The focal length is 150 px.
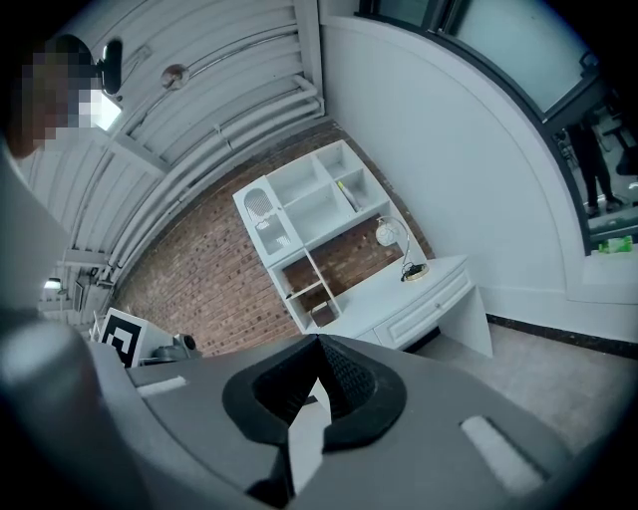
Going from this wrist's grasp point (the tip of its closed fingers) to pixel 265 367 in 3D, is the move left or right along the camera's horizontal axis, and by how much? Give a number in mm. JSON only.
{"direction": "left", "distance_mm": 18}

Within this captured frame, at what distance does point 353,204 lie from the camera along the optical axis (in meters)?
1.023

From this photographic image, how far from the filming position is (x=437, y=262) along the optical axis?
0.781 meters

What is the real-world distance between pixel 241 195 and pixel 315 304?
105.8 cm

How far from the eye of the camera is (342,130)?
1.438m

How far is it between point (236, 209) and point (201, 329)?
1.319 m

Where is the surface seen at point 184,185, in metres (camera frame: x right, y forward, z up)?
(-1.416, 1.192, 0.746)

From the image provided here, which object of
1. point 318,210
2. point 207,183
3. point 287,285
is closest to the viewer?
point 287,285

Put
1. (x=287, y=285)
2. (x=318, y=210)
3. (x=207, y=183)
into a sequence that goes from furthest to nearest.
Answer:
(x=207, y=183) → (x=318, y=210) → (x=287, y=285)

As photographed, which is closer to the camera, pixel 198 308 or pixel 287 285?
pixel 287 285

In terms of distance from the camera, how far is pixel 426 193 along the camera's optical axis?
97.6 centimetres

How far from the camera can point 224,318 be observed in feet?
4.177

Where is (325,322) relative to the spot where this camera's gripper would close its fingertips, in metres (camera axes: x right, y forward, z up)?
(0.044, 0.769, -0.348)

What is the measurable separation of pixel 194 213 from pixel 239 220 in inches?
26.48

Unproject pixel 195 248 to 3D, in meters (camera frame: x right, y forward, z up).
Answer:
(-1.337, 1.371, 0.086)

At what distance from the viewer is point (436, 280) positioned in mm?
592

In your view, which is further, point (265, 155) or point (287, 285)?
point (265, 155)

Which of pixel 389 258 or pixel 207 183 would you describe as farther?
pixel 207 183

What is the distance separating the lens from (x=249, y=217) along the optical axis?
40.22 inches

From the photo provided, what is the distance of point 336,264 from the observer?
1.271m

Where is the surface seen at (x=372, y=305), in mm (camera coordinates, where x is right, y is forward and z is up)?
(289, 781, -268)

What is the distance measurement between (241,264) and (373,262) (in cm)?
118.8

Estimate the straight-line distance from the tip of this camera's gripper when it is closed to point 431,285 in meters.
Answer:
0.703

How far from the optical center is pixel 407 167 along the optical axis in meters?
1.007

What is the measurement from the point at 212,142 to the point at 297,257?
131.1 centimetres

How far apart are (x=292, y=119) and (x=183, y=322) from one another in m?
2.538

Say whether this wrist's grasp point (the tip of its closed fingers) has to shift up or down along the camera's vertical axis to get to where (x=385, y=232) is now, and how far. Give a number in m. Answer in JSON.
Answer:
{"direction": "up", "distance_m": 0.184}
